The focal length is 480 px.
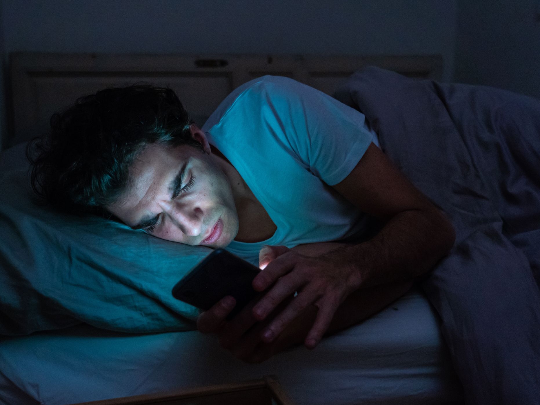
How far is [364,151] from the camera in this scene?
960 millimetres

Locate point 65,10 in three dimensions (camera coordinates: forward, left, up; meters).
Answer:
(1.90, 0.81, 0.76)

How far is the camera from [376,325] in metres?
0.90

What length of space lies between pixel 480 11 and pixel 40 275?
2109mm

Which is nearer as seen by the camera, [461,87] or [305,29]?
[461,87]

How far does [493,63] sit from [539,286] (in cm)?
143

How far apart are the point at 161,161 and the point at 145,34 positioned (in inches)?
49.4

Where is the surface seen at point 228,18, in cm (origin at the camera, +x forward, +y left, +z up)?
(204, 18, 77)

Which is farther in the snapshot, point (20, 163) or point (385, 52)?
point (385, 52)

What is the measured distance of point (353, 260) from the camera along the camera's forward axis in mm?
810

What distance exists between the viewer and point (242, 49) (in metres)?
2.08

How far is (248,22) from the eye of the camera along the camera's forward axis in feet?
6.76

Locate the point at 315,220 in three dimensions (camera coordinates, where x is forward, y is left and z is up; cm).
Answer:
(105, -10, -4)

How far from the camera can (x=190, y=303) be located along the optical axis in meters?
0.68

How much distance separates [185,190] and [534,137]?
851 millimetres

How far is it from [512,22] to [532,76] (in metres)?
0.26

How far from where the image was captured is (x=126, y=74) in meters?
1.92

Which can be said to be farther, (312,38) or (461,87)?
(312,38)

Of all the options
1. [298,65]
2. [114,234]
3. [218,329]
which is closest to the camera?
[218,329]

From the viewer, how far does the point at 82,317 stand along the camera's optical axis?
791 mm

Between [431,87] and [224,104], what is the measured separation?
0.58 m

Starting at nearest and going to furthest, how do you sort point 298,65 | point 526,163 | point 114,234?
point 114,234 < point 526,163 < point 298,65

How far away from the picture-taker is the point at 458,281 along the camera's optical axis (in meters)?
0.92
